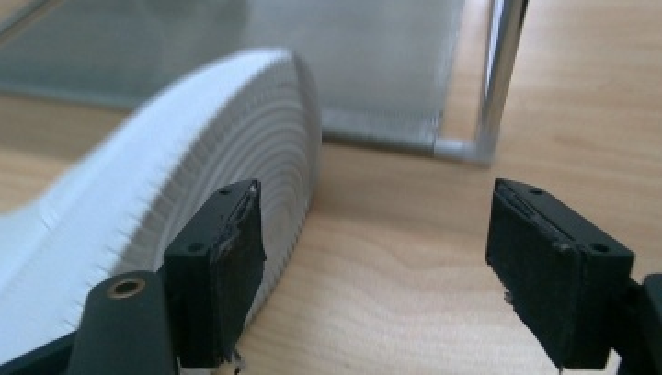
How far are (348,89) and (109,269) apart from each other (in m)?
0.219

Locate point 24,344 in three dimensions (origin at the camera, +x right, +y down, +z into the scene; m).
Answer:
(-0.071, 0.037, 0.095)

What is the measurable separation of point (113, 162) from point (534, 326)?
0.418 ft

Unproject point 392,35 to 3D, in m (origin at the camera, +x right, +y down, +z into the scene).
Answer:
(0.051, -0.126, 0.328)

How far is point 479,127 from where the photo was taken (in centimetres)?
22.6

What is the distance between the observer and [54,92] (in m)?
0.335

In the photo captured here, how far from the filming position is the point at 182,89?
152 mm

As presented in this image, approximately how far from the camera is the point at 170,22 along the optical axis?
1.260 feet

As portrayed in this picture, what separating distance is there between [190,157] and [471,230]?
0.152 m

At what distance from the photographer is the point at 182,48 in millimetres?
353

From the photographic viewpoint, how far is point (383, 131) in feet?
0.850

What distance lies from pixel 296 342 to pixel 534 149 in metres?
0.178

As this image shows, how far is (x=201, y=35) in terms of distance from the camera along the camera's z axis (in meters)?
0.362

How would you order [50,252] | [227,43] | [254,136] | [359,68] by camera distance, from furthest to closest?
[227,43] > [359,68] > [254,136] > [50,252]

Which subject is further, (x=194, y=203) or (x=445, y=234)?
(x=445, y=234)

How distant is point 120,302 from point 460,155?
212 millimetres

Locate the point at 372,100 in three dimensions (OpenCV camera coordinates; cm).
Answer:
(3.0, -6.2, 28.3)

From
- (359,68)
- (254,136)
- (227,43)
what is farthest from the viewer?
(227,43)

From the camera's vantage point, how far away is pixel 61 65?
36.2 centimetres

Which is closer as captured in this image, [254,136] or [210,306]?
[210,306]

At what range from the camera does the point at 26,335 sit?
0.105 metres

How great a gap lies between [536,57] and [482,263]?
181 millimetres

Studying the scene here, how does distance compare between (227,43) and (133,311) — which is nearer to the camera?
(133,311)
